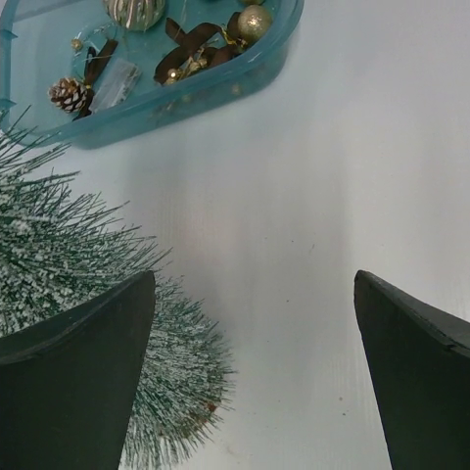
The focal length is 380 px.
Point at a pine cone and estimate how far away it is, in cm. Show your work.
Position in the image: (68, 93)
Opposite edges: (59, 107), (77, 80)
Size in pixels = √((77 - 59)² + (107 - 80)²) = 32 px
True size ≈ 4.2 cm
Distance from the camera = focal length · true size / size in pixels = 380 · 4.2 / 32 = 49.9 cm
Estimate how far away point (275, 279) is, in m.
0.380
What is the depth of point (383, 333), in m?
0.115
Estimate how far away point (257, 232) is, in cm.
39.7
